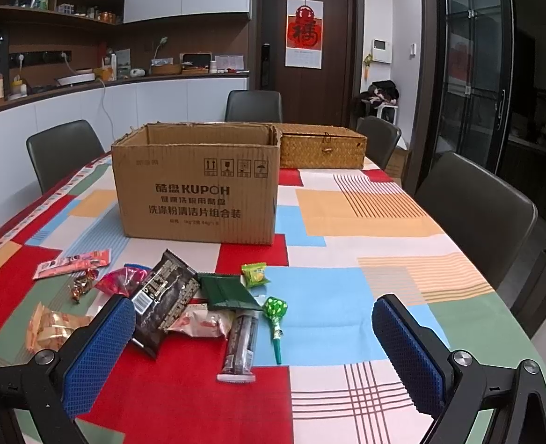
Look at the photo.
> Does pixel (311,218) lie farther from the camera than pixel (42,16)? Yes or no?
No.
> Roughly how much farther back than the lid located at (322,131) is pixel (166,94)?
120.3 centimeters.
> depth from camera for pixel (446,270)
38.0 centimeters.
> Of the two, pixel (356,338) and pixel (178,113), which is closest to the camera?
Pixel (356,338).
